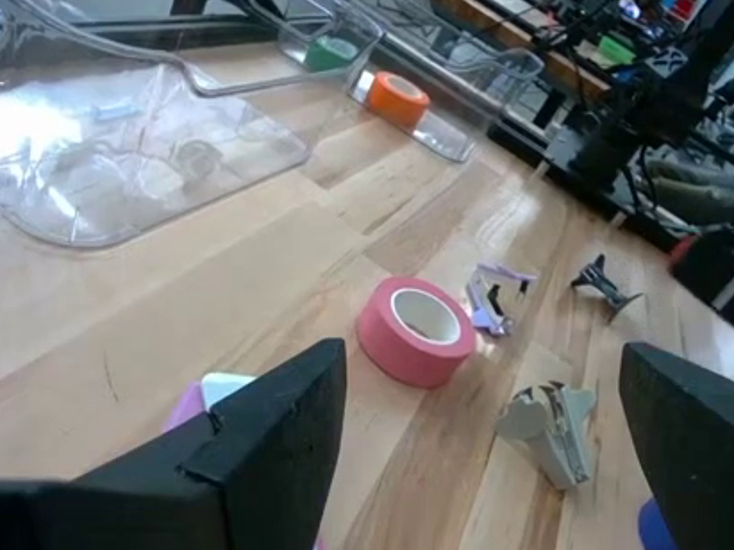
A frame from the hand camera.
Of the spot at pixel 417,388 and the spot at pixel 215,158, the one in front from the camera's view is the spot at pixel 417,388.
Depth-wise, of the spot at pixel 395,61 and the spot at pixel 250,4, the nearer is the spot at pixel 250,4.
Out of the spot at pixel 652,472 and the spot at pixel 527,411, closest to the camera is the spot at pixel 652,472.
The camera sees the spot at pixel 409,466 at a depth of 26.7 centimeters.
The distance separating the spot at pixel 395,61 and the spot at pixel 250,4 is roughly 21.6 centimeters.
